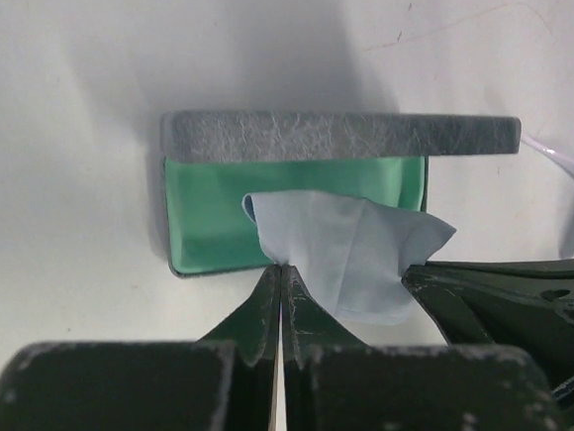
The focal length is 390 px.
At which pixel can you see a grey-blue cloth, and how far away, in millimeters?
(346, 252), 196 millimeters

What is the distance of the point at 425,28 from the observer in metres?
0.248

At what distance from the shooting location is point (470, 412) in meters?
0.031

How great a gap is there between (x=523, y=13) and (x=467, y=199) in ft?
0.452

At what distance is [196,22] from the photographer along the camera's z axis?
0.197 metres

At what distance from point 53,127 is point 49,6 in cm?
5.3

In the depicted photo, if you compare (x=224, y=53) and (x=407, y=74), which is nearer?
(x=224, y=53)

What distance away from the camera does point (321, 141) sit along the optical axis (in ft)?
0.461

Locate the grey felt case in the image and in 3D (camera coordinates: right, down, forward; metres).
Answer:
(341, 136), at (0.020, -0.029, 0.143)

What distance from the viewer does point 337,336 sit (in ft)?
0.269

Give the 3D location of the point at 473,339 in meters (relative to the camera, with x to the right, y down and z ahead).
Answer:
(0.087, 0.058, 0.180)

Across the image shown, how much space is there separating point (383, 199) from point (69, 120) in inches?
7.22

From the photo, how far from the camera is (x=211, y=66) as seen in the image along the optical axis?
203mm

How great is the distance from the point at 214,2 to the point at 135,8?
39 millimetres

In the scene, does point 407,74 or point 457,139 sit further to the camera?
point 407,74

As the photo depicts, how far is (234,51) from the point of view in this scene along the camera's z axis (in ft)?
0.675

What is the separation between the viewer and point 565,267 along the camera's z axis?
0.158 metres

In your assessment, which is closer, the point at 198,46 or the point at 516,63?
the point at 198,46

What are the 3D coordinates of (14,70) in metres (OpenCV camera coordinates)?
(-0.122, -0.065, 0.172)
